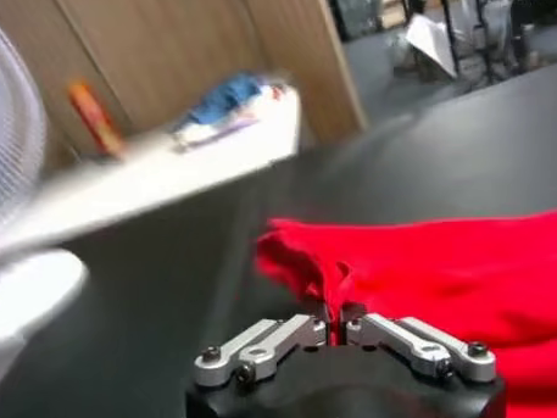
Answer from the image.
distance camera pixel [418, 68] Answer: Its depth is about 319.9 cm.
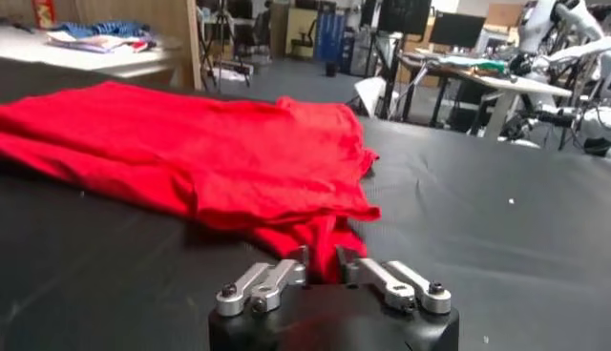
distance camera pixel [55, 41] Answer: Its depth is about 92.9 cm.
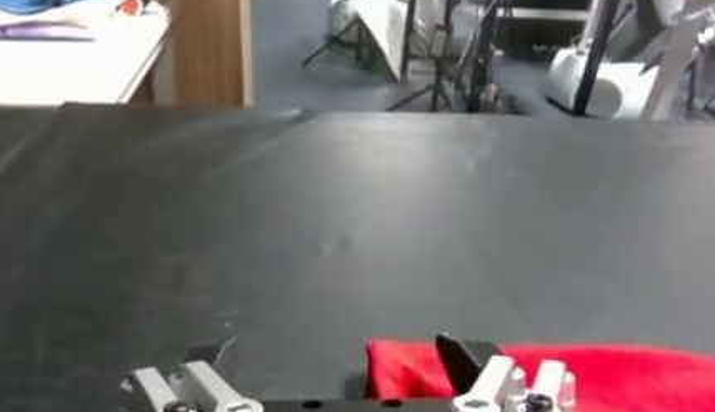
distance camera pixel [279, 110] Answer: Its depth is about 52.6 cm.
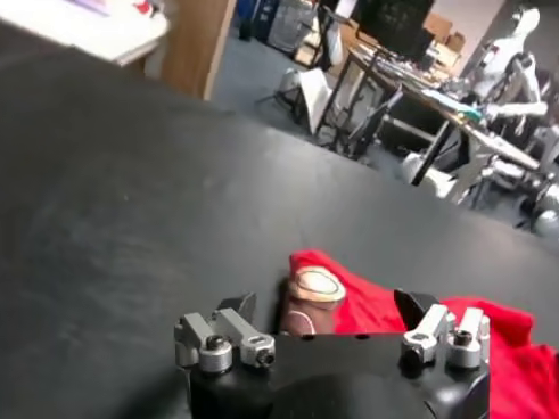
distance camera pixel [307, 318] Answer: Its depth is about 24.1 cm.
